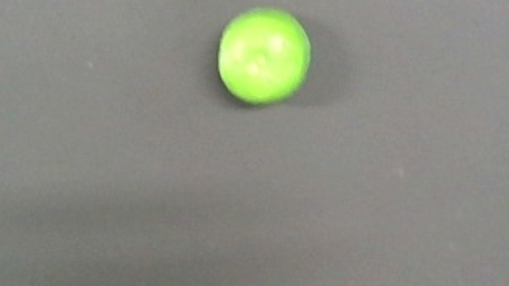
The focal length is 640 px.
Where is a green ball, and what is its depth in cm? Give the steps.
Location: (263, 55)
Edge pixels: (264, 9), (264, 103)
Size in pixels = 103 - 9 = 94 px
Physical size ~ 7.2 cm
Depth = focal length * physical size / size in pixels = 640 * 7.2 / 94 = 49.0 cm
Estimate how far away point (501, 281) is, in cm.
58.9
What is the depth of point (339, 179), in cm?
57.2
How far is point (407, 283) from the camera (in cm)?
59.0
